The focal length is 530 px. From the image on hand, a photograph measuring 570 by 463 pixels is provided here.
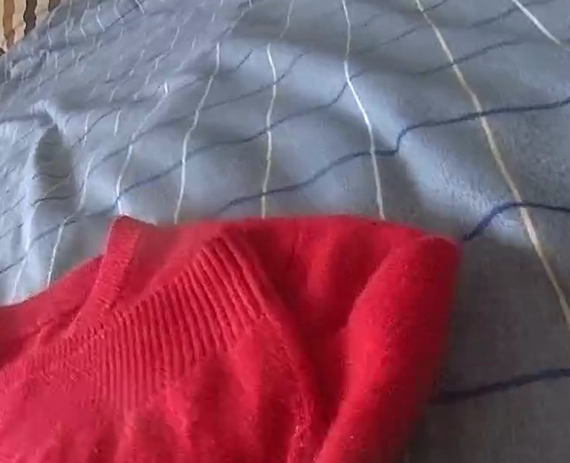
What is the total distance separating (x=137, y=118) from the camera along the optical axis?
370mm

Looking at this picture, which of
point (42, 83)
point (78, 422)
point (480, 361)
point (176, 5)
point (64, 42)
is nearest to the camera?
point (480, 361)

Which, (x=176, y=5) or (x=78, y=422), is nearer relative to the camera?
(x=78, y=422)

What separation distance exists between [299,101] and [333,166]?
65 mm

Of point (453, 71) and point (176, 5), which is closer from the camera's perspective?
point (453, 71)

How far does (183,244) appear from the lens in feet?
0.673

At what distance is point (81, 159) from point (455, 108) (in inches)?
11.25

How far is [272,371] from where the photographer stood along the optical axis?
0.447 feet

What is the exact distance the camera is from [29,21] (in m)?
1.420

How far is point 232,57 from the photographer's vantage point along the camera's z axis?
35.4 cm

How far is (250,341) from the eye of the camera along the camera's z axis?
0.486 feet

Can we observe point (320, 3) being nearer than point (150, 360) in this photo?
No

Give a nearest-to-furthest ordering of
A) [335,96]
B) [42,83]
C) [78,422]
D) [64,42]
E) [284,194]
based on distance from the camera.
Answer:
[78,422]
[284,194]
[335,96]
[42,83]
[64,42]

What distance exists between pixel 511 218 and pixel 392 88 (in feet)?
0.313

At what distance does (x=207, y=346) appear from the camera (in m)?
0.158

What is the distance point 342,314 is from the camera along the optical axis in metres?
0.143

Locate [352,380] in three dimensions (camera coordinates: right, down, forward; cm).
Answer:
(1.6, 3.4, 11.9)

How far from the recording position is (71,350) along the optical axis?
0.205 meters

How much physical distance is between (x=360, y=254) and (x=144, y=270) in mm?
95

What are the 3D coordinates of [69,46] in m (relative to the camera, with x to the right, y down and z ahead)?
(-0.412, -0.390, 0.949)

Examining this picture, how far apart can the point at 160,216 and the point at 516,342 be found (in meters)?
0.171

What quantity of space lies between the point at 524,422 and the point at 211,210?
6.09 inches

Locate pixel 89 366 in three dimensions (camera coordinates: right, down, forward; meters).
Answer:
(-0.075, 0.048, 0.189)
